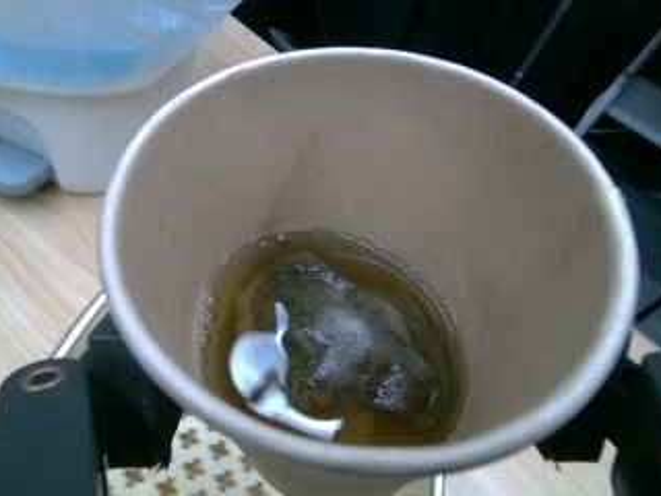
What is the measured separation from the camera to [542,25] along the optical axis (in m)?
1.964

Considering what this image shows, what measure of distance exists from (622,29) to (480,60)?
22.10 inches

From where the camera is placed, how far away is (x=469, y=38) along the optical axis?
2.058 metres

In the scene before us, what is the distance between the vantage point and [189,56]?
33.1 centimetres

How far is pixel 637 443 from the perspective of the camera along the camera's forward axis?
6.8 centimetres

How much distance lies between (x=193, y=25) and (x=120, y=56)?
1.92 inches

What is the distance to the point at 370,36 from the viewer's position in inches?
64.64

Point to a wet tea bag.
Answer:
(331, 344)

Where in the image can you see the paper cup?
(368, 271)

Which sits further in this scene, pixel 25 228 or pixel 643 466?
pixel 25 228

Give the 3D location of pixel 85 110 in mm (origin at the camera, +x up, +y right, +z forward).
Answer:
(91, -162, 286)

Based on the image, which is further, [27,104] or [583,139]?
[583,139]

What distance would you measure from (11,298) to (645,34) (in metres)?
2.158

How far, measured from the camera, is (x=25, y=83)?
0.252 metres

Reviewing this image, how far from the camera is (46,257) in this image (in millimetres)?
308

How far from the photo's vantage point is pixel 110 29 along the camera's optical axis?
24.7 centimetres

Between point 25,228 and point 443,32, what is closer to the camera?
point 25,228

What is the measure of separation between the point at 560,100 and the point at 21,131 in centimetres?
217.5

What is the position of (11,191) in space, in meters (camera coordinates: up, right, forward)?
(0.041, -0.229, 0.304)
